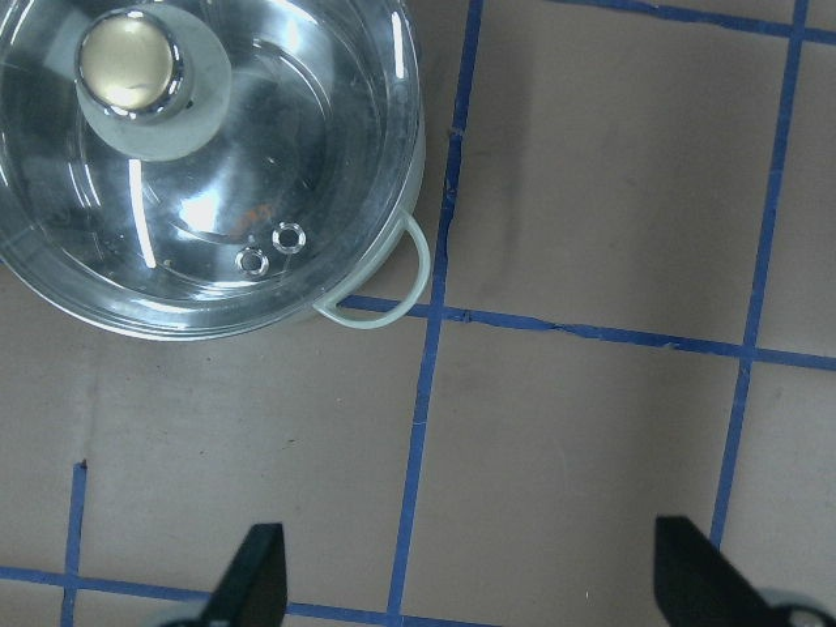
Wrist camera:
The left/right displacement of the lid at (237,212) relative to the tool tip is thirteen centimetres left.
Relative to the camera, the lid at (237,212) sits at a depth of thirty-nine centimetres.
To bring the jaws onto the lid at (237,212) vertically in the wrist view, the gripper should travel ten centimetres up.
